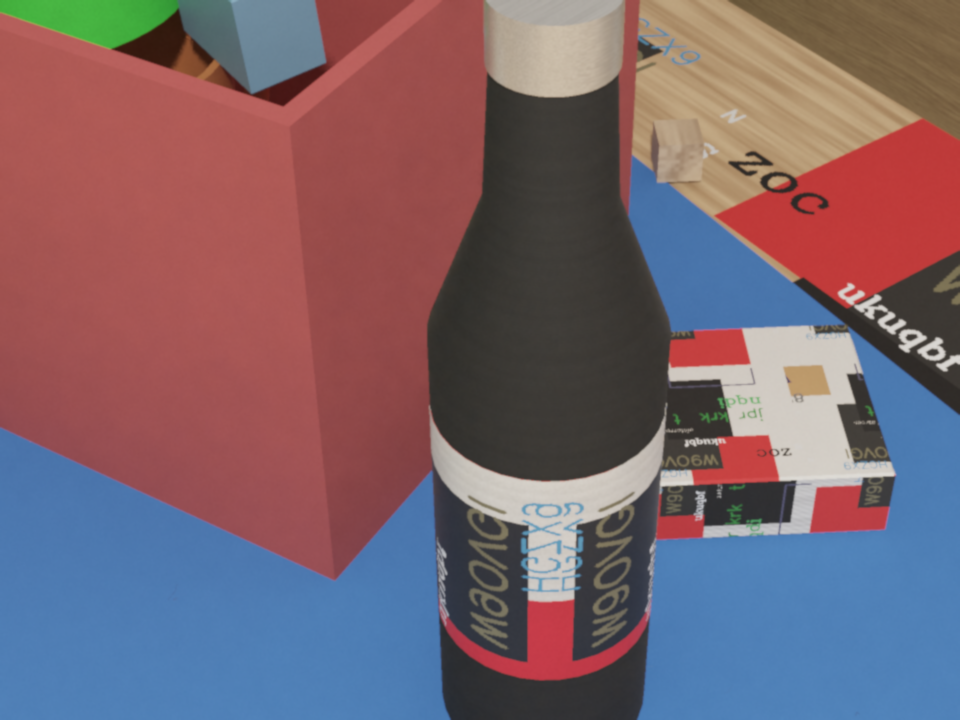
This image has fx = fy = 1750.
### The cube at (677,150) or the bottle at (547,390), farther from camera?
the cube

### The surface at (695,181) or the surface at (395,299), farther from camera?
the surface at (695,181)

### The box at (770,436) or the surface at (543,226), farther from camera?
the box at (770,436)

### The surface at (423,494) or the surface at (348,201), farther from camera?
the surface at (423,494)

